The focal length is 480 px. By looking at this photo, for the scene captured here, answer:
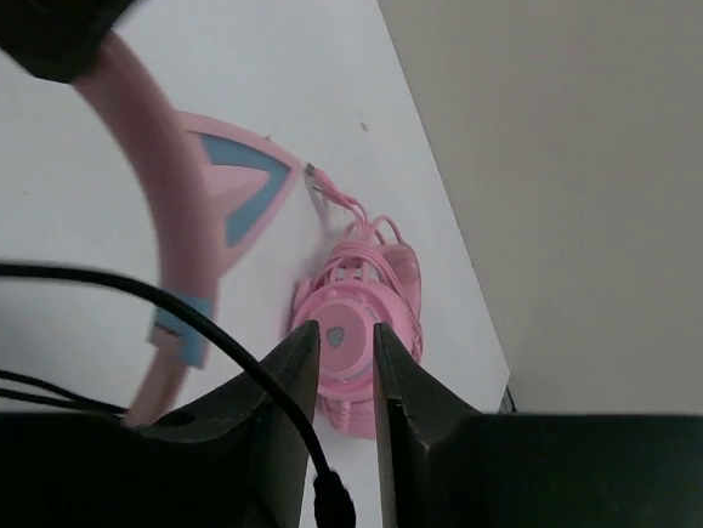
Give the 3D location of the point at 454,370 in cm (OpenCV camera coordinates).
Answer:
(14.9, 15.4, 68.3)

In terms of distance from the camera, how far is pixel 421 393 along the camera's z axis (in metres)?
0.085

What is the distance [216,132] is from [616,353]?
761 mm

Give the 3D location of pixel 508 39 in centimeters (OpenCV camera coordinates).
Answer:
(18.9, -27.2, 56.8)

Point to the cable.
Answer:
(148, 295)

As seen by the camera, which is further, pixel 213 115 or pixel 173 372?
pixel 213 115

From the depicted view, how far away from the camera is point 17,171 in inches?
10.90

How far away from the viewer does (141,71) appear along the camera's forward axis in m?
0.123

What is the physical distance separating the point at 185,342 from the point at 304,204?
327 millimetres

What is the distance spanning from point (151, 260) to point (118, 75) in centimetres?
23.4

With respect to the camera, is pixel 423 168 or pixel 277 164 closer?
pixel 277 164

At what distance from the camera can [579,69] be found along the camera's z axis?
1.794 ft

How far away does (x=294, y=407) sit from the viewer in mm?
103

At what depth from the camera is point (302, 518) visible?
16.61 inches

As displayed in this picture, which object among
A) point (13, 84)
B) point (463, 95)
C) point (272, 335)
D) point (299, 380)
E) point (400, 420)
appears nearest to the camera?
point (400, 420)

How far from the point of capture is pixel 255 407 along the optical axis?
77mm

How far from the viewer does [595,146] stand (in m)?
0.583

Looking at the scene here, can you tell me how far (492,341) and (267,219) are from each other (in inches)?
27.78
